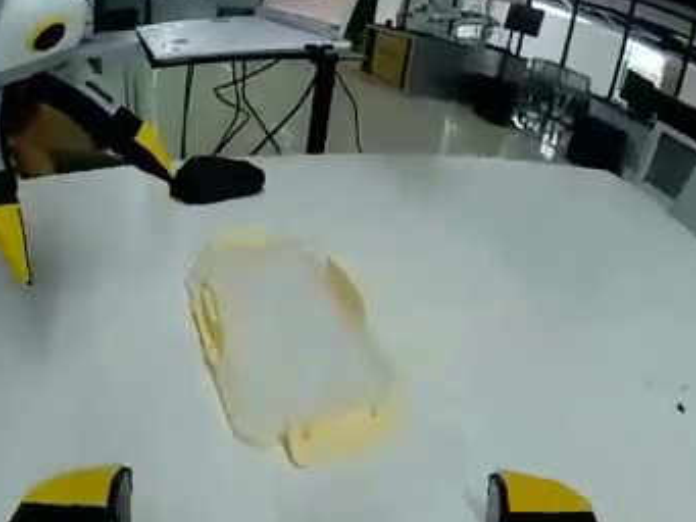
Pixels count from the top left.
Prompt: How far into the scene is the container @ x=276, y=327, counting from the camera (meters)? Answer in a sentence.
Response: Relative to the camera, the container @ x=276, y=327 sits at a depth of 0.293 m.

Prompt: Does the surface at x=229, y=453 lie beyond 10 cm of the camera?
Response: Yes.

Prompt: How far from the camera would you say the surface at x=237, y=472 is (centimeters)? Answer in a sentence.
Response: The distance from the camera to the surface at x=237, y=472 is 20.0 cm.

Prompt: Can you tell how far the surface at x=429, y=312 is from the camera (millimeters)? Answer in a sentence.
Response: The depth of the surface at x=429, y=312 is 339 mm.

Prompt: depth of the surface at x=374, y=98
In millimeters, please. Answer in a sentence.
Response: From the lens, the surface at x=374, y=98 is about 4051 mm away.

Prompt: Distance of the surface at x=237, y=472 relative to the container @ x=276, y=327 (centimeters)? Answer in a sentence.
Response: The direct distance between the container @ x=276, y=327 and the surface at x=237, y=472 works out to 11.3 cm.

